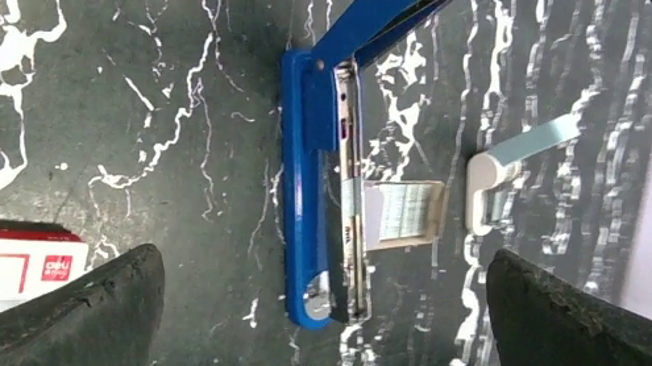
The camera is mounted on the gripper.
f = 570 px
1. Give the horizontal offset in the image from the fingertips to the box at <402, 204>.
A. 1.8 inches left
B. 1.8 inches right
B. 1.8 inches right
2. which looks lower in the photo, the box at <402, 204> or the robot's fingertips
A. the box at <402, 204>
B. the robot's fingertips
B. the robot's fingertips
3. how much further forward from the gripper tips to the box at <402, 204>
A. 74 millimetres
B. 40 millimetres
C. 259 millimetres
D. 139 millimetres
D. 139 millimetres
